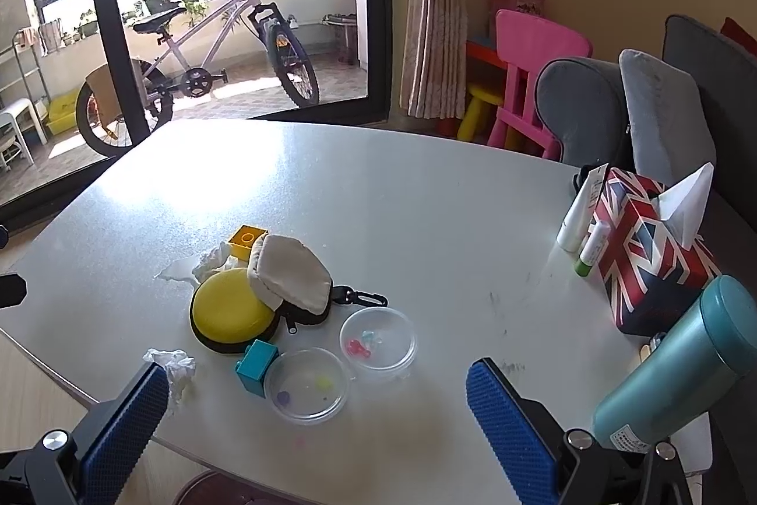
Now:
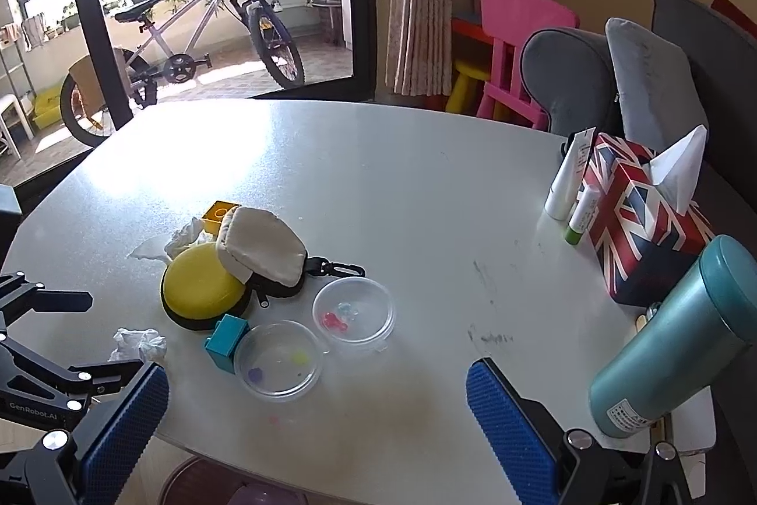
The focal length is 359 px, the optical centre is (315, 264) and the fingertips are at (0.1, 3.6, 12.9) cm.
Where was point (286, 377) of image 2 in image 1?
[313, 401]
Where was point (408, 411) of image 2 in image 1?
[425, 435]
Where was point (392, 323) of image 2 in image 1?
[414, 352]
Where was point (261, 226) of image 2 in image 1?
[290, 254]
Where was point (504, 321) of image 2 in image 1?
[517, 351]
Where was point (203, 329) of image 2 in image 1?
[233, 353]
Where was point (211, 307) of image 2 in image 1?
[242, 332]
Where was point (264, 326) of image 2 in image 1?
[293, 352]
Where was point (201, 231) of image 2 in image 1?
[229, 255]
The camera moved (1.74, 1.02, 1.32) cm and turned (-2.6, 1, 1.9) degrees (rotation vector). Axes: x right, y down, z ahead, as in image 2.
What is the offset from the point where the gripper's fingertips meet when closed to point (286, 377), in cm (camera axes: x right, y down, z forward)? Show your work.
Same point in image 1: (313, 401)
Lens distortion: small
With the camera's turn undone = (313, 401) rotated by (2.6, -1, -1.9) degrees = (311, 383)
Disparity in x = 311 - 286 = 25 px
Pixels from centre = 311 - 315 = -4 px
Depth = (focal length * move right - pixels from centre * move ahead) / disparity = (359 * 1.74 - (-4) * 1.32) / 25 = (624.66 - (-5.28)) / 25 = 629.94 / 25 = 25.2 cm
Right of the camera: about -2.1 cm
Down from the camera: about 8.3 cm
Offset = (right, down, depth) - fingertips = (-2.1, 8.3, 25.2) - (0.1, 3.6, 12.9) = (-2.2, 4.7, 12.3) cm
Between the fingers? no
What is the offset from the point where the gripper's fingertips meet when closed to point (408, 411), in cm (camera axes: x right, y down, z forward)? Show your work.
Same point in image 1: (425, 435)
Lens distortion: too large to triangulate
Depth: about 22.5 cm
Right of the camera: about 6.3 cm
Down from the camera: about 10.0 cm
Offset = (right, down, depth) - fingertips = (6.3, 10.0, 22.5) - (0.1, 3.6, 12.9) = (6.2, 6.4, 9.6) cm
Between the fingers? no
